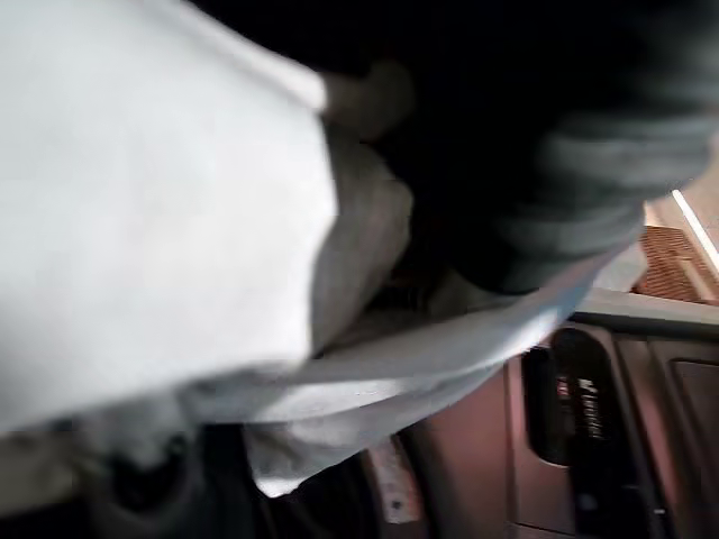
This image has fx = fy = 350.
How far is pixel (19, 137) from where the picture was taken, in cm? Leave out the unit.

5.6

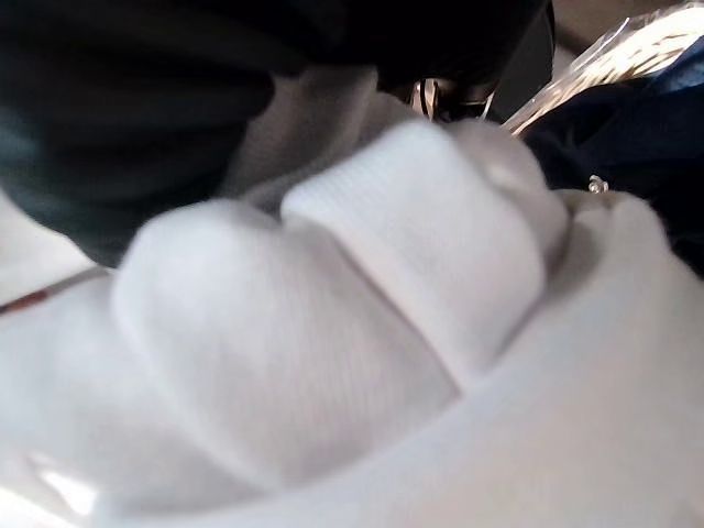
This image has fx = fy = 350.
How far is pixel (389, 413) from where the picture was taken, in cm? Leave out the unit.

5.4

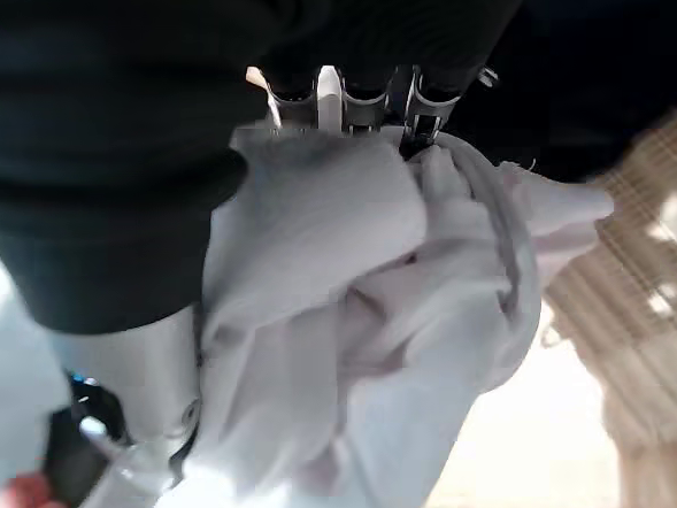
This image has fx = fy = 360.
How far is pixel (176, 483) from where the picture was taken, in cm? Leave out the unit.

8.9

